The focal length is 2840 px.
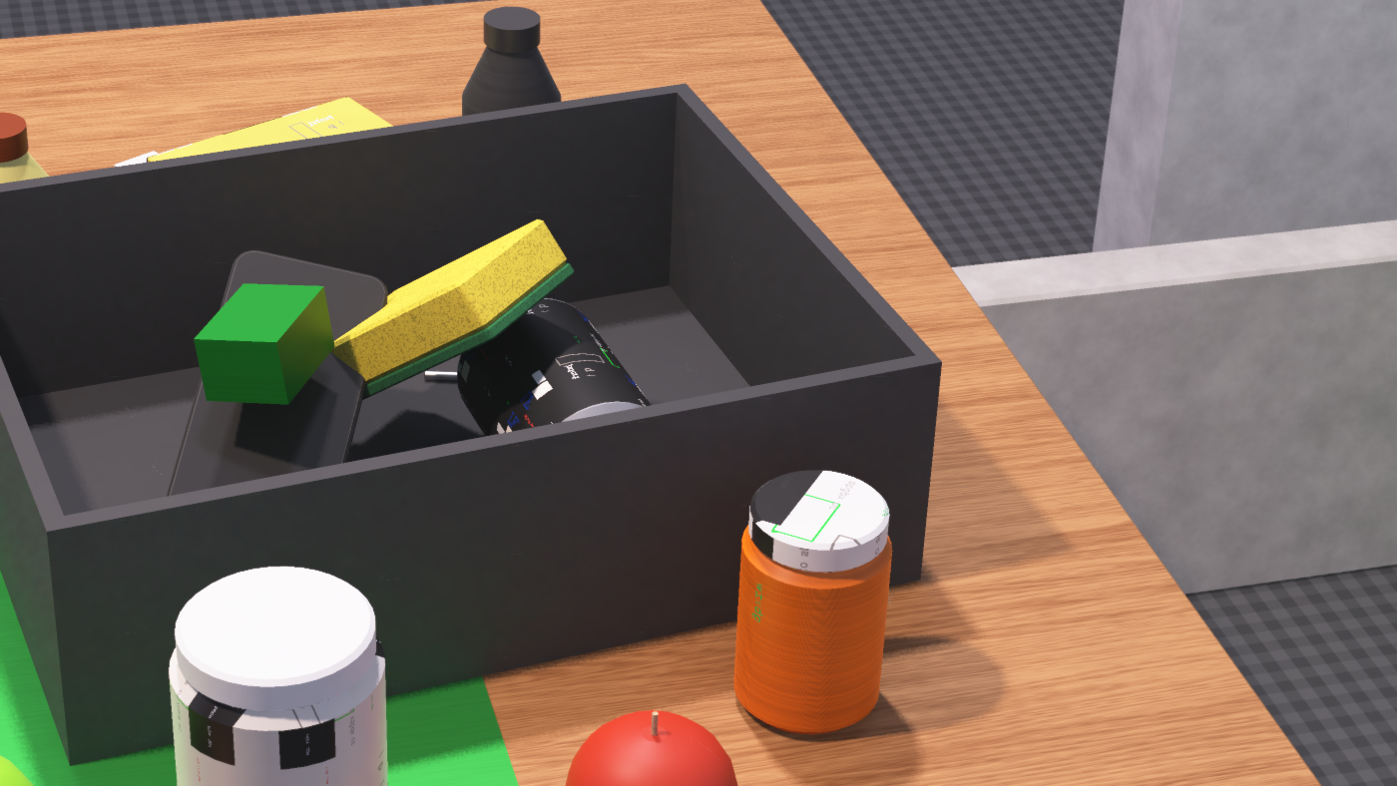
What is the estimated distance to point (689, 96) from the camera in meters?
1.489

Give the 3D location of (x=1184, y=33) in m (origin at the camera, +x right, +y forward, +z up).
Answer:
(0.522, 3.043, 0.386)

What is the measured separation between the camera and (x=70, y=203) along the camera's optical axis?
138.7cm

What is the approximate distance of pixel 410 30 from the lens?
183.0 centimetres

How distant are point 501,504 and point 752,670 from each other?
0.130 metres

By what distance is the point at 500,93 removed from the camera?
149.4 centimetres

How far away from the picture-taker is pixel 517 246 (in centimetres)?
132.6

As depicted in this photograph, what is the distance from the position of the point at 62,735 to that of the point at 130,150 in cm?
55.8

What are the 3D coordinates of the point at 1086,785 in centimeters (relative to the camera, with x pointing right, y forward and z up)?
(16.5, 121.1, -16.8)

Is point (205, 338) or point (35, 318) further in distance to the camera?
point (35, 318)

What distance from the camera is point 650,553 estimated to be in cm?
125.9

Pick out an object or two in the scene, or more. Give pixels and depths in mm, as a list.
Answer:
- sponge (455, 308): 1300 mm
- block (264, 343): 1280 mm

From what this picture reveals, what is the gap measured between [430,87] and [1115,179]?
5.316 feet

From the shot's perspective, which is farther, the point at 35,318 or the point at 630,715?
the point at 35,318

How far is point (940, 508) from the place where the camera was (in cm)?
138.6

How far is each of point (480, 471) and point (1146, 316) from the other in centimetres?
152.9

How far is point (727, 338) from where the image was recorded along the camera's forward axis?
4.874ft

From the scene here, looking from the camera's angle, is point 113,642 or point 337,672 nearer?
point 337,672
